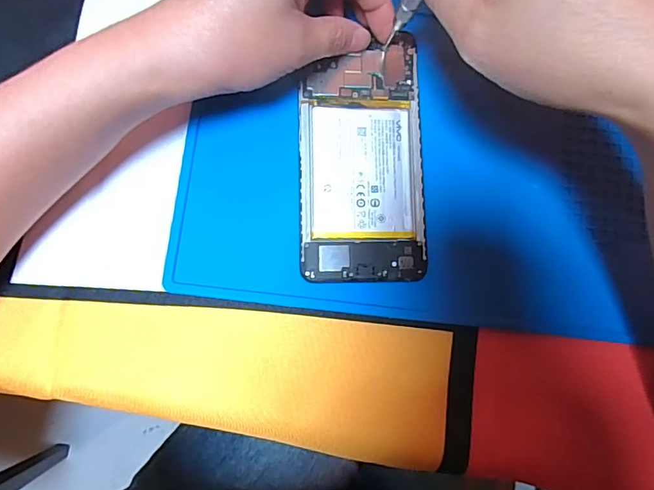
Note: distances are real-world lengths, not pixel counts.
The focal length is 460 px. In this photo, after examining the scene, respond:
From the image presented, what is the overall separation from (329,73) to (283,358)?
16.6cm

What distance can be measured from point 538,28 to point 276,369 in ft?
0.653

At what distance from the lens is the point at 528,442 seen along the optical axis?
251 mm

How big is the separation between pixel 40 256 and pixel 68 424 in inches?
36.00

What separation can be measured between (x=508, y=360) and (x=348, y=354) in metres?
0.092

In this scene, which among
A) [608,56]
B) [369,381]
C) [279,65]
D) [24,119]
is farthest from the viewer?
[369,381]

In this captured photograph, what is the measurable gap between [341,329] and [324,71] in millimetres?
150

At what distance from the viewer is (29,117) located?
19.3 cm

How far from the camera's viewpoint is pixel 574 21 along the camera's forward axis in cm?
14.8

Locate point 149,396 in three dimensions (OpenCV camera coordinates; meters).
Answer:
(-0.095, 0.082, 0.249)

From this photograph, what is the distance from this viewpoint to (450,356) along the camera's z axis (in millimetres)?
255

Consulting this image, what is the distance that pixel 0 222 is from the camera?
0.215 m

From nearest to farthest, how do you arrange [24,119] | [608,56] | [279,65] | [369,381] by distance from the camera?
[608,56] < [24,119] < [279,65] < [369,381]

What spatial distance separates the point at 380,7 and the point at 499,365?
8.34 inches

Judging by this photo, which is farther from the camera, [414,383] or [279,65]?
[414,383]

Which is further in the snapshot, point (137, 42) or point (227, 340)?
point (227, 340)

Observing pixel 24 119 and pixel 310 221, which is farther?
pixel 310 221

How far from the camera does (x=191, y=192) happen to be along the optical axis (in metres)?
0.260

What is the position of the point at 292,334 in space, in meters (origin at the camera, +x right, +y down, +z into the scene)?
(-0.019, 0.050, 0.254)

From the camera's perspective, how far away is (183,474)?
15.71 inches

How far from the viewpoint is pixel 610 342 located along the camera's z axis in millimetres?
258

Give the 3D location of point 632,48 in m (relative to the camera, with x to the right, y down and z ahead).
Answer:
(0.099, -0.064, 0.144)

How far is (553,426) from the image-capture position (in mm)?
253
